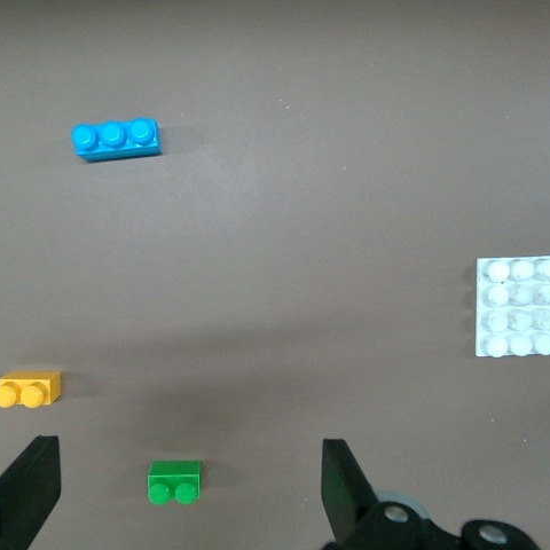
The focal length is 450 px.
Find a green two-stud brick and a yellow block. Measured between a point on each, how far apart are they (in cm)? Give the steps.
Green two-stud brick: pixel (177, 481), depth ≈ 53.4 cm
Yellow block: pixel (29, 391), depth ≈ 51.0 cm
Gap across the image ≈ 20.4 cm
Depth gap = 53.4 - 51.0 = 2.4 cm
Straight-line distance = sqrt(gap across the image^2 + depth gap^2) = sqrt(20.4^2 + 2.4^2) = 20.5 cm
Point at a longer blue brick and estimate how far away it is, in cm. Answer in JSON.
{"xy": [116, 140], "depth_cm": 49.0}
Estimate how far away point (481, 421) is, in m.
0.58
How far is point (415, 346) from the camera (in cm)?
57.2
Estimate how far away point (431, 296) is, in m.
0.57
